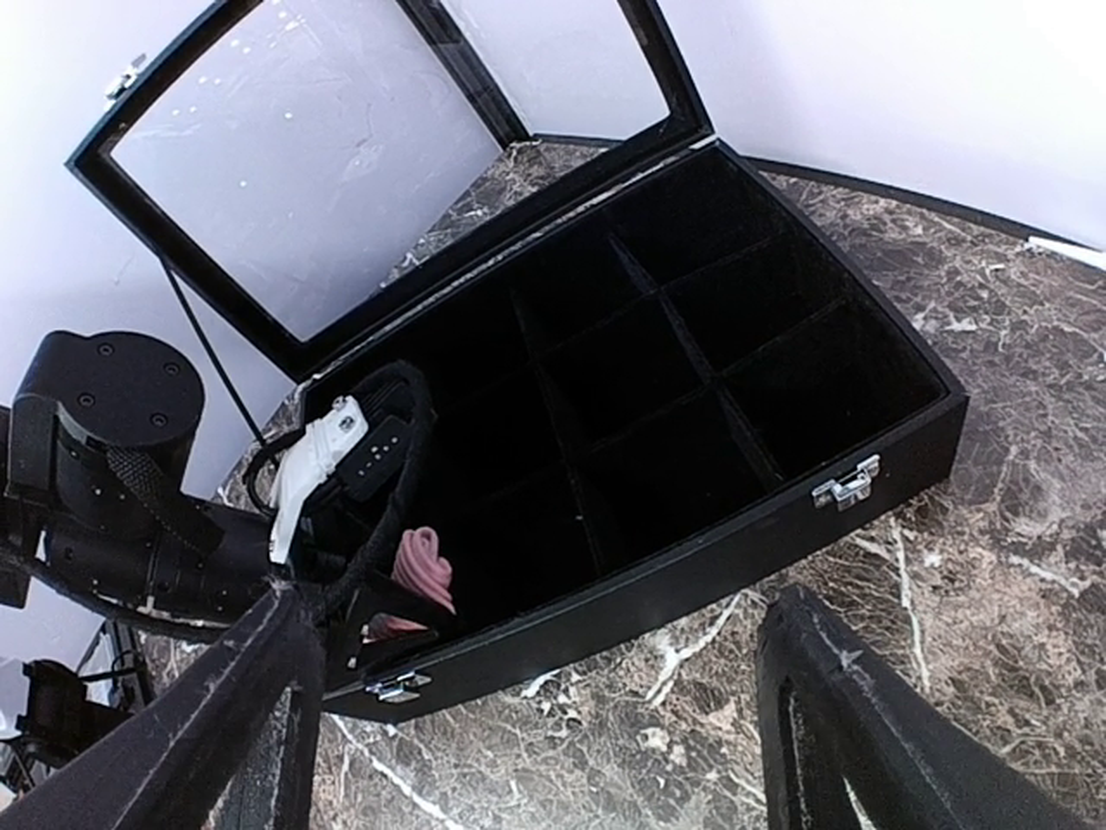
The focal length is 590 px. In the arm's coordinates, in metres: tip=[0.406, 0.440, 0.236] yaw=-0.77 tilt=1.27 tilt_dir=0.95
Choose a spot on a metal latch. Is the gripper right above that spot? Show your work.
Metal latch: at (851, 491)
Spot straight below the gripper: (750, 730)
Gap right in the picture ≈ 0.061 m
Gap up in the picture ≈ 0.076 m
Picture right, in the arm's axes = (cos(yaw), sin(yaw)) = (cos(-0.77), sin(-0.77)) = (0.718, -0.696)
Picture up, in the arm's axes = (-sin(yaw), cos(yaw)) = (0.696, 0.718)
Move = gap right * picture right + gap up * picture up = 0.061 * (0.718, -0.696) + 0.076 * (0.696, 0.718) = (0.097, 0.012) m
New position = tip + move = (0.406, 0.440) + (0.097, 0.012) = (0.503, 0.452) m
Length of the move = sqrt(0.097^2 + 0.012^2) = 0.098 m
Lined up (within 0.02 m)? 0.098 >= 0.02, so no
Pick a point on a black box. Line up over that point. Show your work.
Black box: at (700, 410)
Spot straight below the gripper: (750, 730)
Gap right in the picture ≈ 0.005 m (measured in the arm's xy plane; from this camera angle, the point appears left of the landing spot)
Gap up in the picture ≈ 0.148 m
Picture right, in the arm's axes = (cos(yaw), sin(yaw)) = (cos(-0.77), sin(-0.77)) = (0.718, -0.696)
Picture up, in the arm's axes = (-sin(yaw), cos(yaw)) = (0.696, 0.718)
Move = gap right * picture right + gap up * picture up = 0.005 * (0.718, -0.696) + 0.148 * (0.696, 0.718) = (0.107, 0.103) m
New position = tip + move = (0.406, 0.440) + (0.107, 0.103) = (0.513, 0.543) m
Length of the move = sqrt(0.107^2 + 0.103^2) = 0.149 m
Lined up before the move (within 0.02 m)? 0.149 >= 0.02, so no
